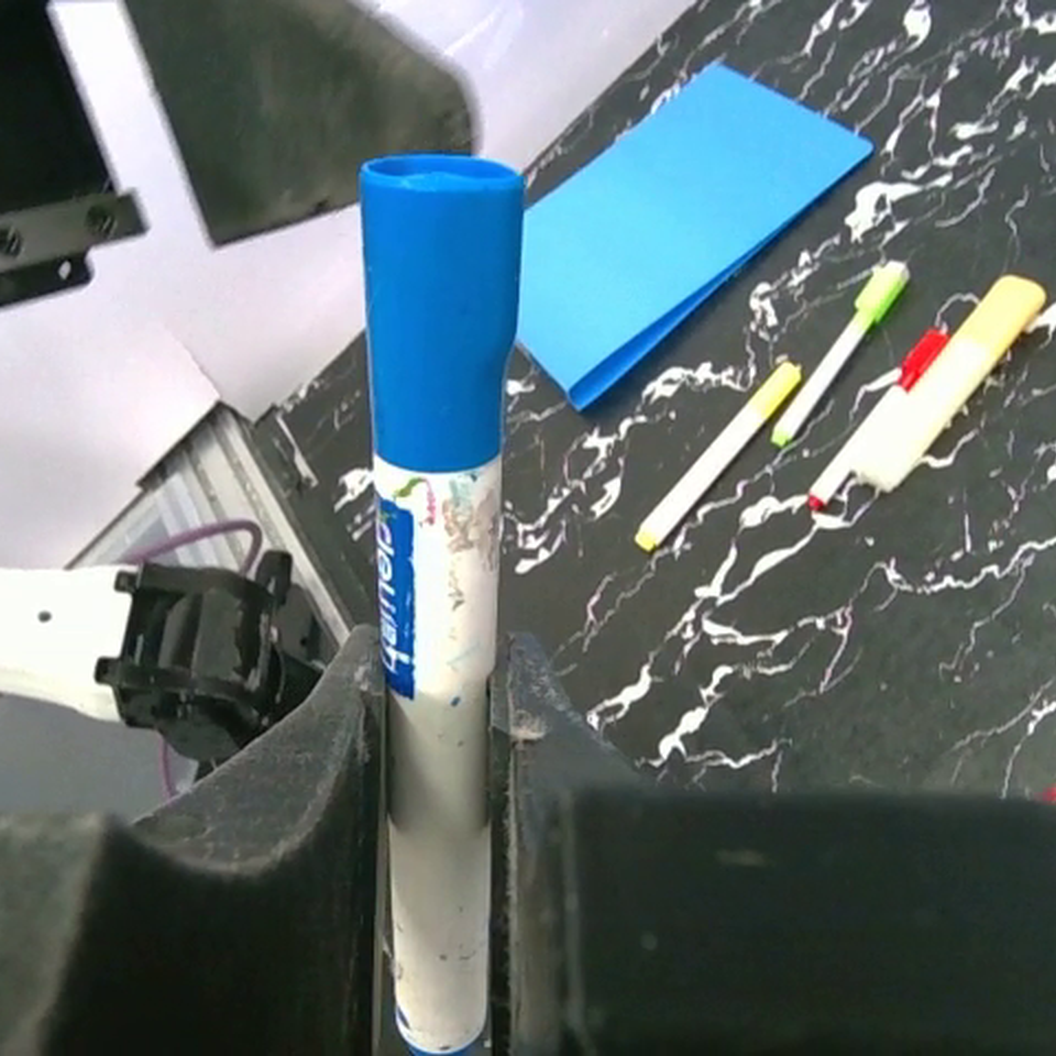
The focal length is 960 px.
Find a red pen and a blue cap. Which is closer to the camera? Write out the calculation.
Red pen: at (920, 357), depth ≈ 45.7 cm
Blue cap: at (441, 199), depth ≈ 9.0 cm
Compare the depths: 9.0 < 45.7
Answer: blue cap
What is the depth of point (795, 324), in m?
0.518
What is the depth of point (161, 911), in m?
0.044
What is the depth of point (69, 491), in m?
0.743
